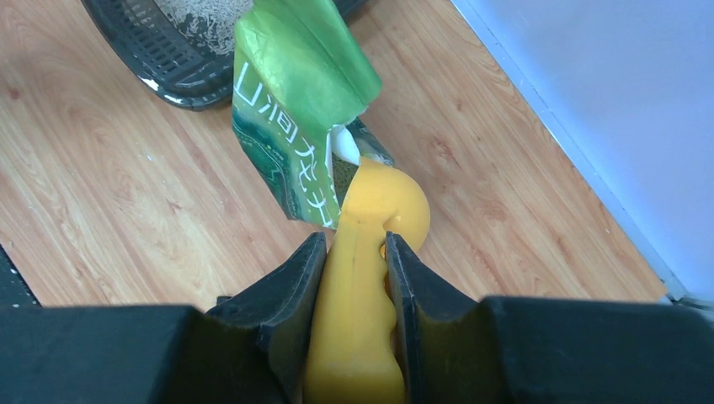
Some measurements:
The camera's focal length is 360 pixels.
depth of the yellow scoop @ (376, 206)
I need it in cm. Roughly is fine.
Roughly 18 cm.
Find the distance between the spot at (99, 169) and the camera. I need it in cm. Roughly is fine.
Maybe 48 cm.
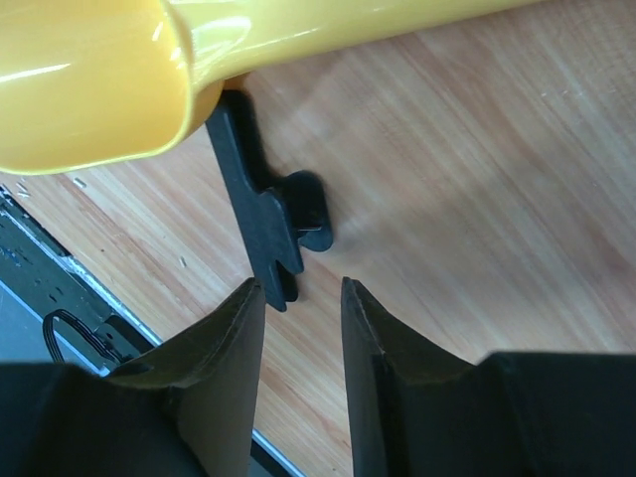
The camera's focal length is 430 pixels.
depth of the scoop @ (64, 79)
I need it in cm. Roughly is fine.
Roughly 13 cm.
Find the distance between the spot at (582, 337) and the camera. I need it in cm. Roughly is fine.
Maybe 15 cm.
